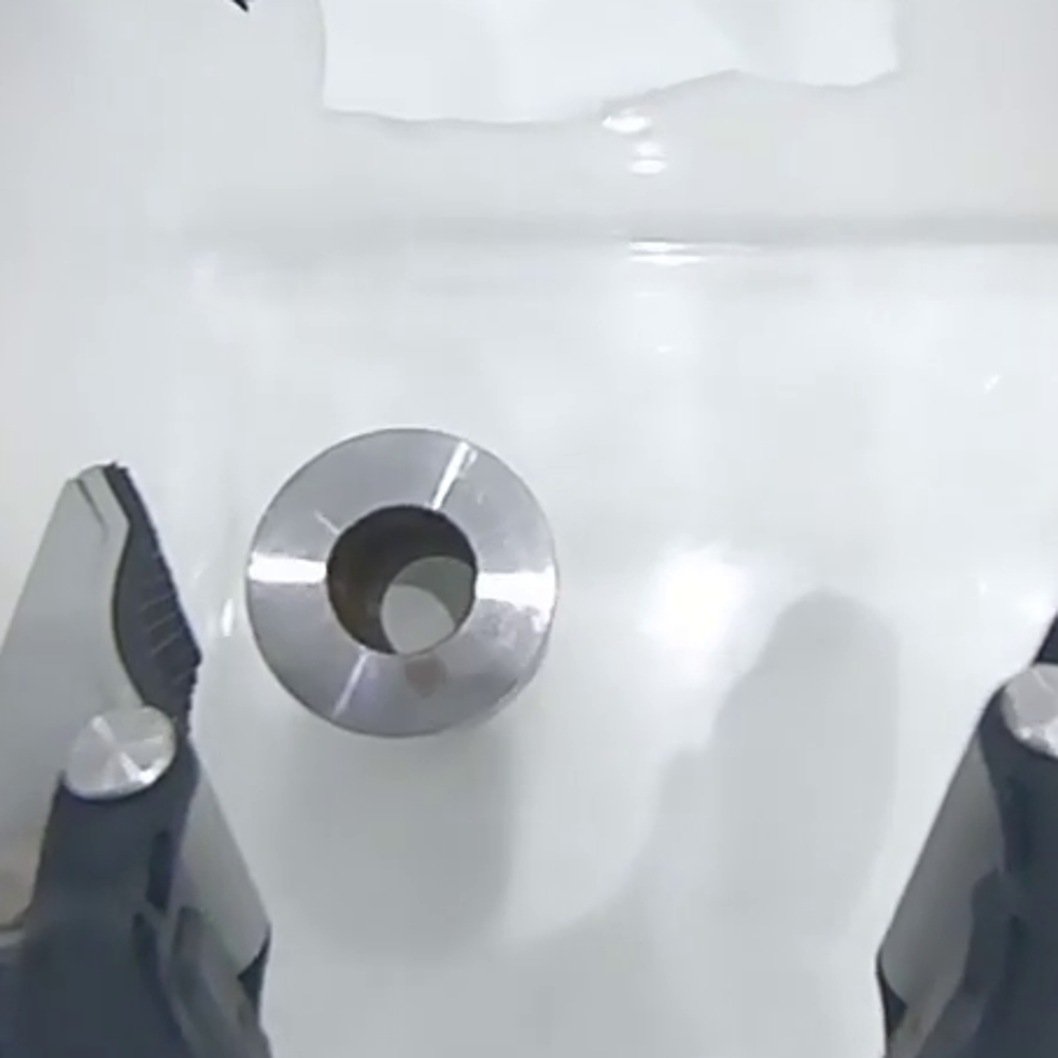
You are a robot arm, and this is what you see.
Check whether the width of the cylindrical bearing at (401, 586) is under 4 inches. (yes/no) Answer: Yes
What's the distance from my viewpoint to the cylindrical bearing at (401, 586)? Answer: 18.3 centimeters
